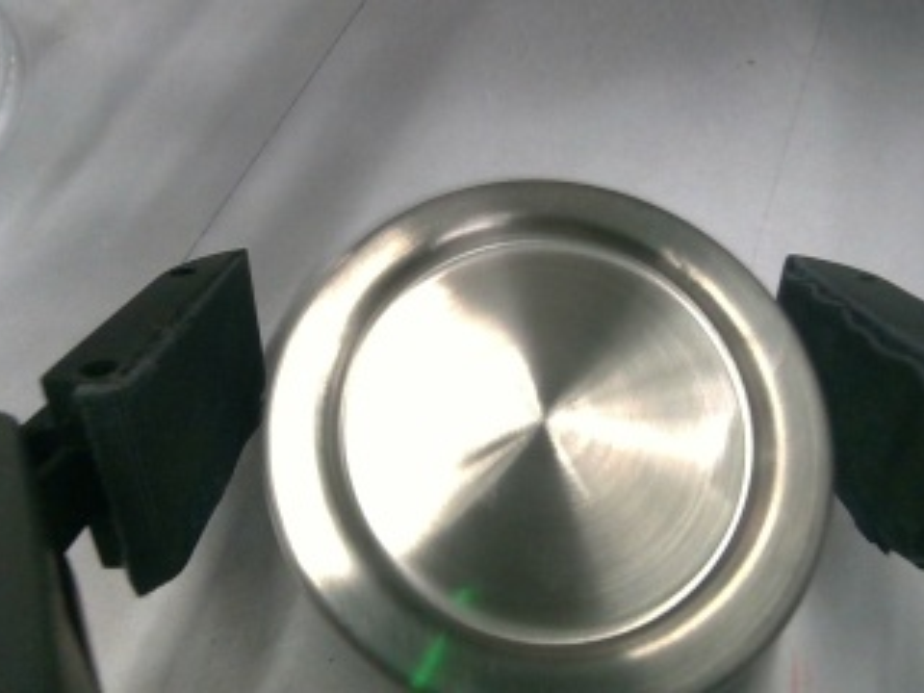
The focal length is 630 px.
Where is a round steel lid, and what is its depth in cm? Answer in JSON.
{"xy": [547, 437], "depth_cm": 7.9}
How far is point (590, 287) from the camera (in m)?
0.086
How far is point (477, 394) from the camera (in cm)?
8.1
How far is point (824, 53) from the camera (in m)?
0.130
